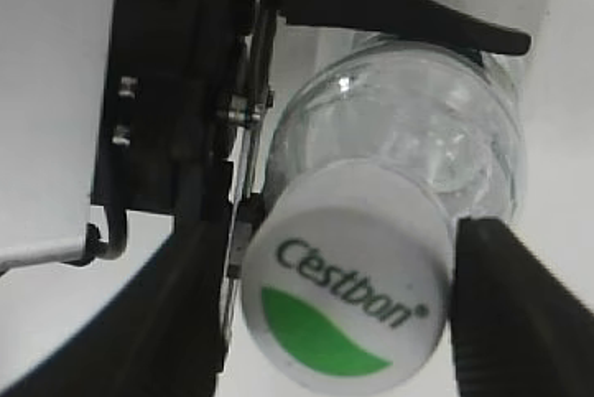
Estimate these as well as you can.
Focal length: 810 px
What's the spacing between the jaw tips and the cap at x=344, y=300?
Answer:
~0.9 cm
